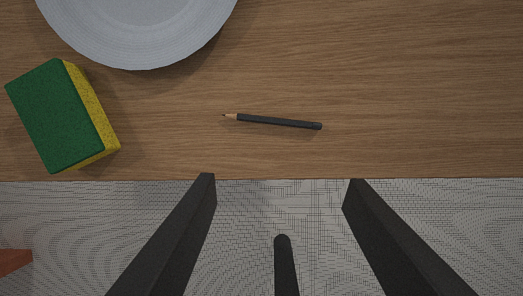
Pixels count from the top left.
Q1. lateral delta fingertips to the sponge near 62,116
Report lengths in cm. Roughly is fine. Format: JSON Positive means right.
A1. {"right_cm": -22}

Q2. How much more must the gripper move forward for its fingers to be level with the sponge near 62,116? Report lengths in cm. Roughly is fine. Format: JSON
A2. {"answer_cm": 11}

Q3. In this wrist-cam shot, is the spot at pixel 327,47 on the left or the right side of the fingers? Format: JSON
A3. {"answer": "right"}

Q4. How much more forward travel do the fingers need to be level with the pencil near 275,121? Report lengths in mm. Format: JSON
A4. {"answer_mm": 115}

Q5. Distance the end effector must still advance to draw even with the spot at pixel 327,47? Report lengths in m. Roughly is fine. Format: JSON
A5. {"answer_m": 0.15}

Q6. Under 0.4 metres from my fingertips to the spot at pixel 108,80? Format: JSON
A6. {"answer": true}

